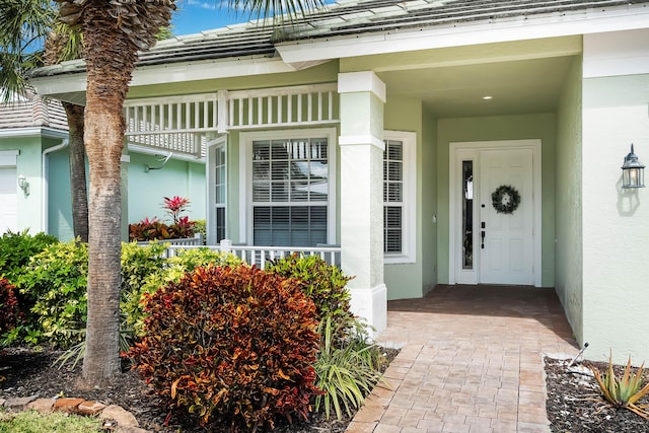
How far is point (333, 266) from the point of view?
5.56 meters

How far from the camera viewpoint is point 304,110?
336 inches

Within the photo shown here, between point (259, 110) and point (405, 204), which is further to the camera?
point (405, 204)

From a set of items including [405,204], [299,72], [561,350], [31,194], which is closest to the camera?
[561,350]

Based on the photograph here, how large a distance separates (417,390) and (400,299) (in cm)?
404

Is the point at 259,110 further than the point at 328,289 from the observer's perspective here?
Yes

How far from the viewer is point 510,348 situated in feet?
19.0

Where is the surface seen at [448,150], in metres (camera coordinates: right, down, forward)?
(2.38, -1.26, 10.16)

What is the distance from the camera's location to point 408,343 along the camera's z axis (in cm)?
598

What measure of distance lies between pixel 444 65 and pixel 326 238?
3.48 metres

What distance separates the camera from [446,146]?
10.2m

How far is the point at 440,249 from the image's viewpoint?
10.2m

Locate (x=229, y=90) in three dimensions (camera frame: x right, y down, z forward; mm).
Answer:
(-1368, -1815, 7664)

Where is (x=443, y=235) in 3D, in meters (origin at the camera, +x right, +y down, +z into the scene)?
(2.28, 0.37, 10.14)

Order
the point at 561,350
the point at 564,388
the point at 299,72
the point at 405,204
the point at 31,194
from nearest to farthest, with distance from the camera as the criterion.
1. the point at 564,388
2. the point at 561,350
3. the point at 299,72
4. the point at 405,204
5. the point at 31,194

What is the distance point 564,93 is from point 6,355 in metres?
7.61

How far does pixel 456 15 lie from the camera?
215 inches

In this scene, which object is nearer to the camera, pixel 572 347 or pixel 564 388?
pixel 564 388

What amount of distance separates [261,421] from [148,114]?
20.9 feet

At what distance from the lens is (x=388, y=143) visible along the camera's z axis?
8.48 m

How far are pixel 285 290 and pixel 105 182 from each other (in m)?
1.98

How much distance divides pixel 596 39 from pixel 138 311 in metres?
5.43

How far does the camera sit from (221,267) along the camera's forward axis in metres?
4.37
